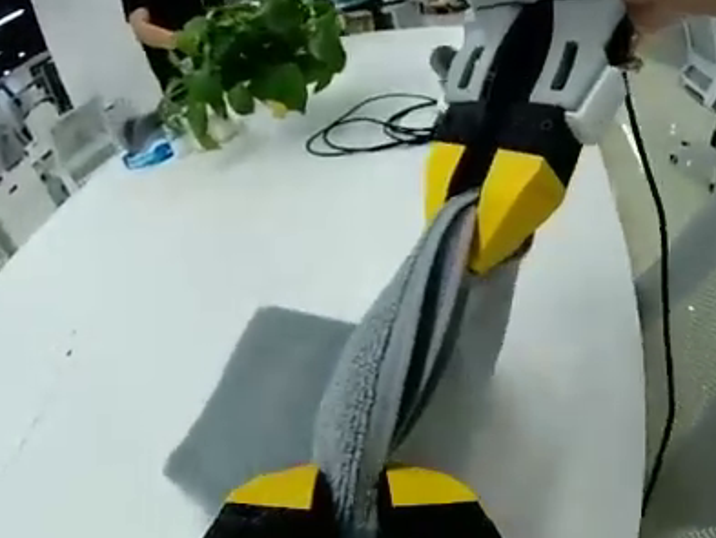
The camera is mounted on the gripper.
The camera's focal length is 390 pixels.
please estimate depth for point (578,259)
34.0 centimetres
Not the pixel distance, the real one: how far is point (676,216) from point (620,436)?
197.1 centimetres
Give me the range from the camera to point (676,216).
147.6 centimetres
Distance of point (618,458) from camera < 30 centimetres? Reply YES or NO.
YES
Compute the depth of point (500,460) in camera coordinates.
22.4 centimetres
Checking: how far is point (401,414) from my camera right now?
10.8 centimetres
